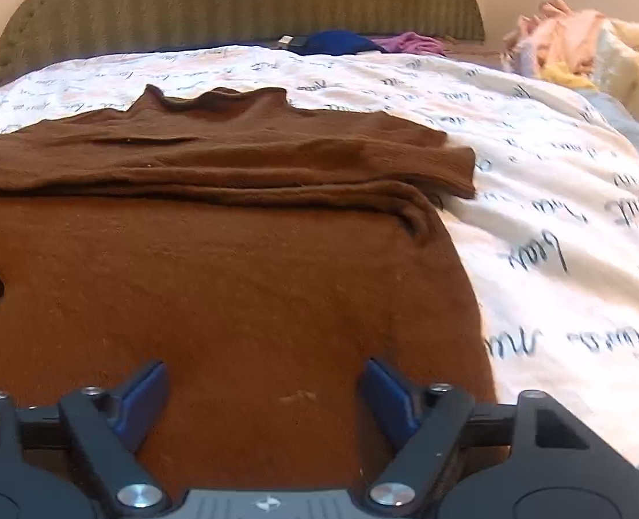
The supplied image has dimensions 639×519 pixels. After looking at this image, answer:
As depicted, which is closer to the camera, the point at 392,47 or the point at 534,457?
the point at 534,457

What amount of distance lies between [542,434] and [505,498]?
31 millimetres

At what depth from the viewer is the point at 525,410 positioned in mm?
79

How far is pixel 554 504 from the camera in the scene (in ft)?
0.162

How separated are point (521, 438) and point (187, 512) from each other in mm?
59

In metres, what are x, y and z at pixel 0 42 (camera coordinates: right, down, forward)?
(-0.845, -0.611, 0.817)

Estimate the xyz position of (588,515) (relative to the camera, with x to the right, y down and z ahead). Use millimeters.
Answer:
(41, 36, 45)

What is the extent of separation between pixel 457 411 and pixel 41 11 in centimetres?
131.1

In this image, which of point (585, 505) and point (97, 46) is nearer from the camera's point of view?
point (585, 505)

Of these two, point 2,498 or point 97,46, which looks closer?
point 2,498

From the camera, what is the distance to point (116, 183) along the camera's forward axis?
0.697 feet

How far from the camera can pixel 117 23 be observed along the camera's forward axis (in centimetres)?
100.4

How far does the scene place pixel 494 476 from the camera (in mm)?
58

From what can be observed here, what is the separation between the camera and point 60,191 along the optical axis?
21.2 cm

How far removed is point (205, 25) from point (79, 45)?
40.3 centimetres

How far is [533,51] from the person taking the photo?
733 millimetres

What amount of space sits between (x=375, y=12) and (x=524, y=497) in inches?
71.21

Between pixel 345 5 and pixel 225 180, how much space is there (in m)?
1.533

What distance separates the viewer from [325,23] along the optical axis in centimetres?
142.1

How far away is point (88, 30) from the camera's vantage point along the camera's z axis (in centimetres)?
96.1

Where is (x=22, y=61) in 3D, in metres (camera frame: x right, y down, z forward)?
(-0.795, -0.562, 0.879)
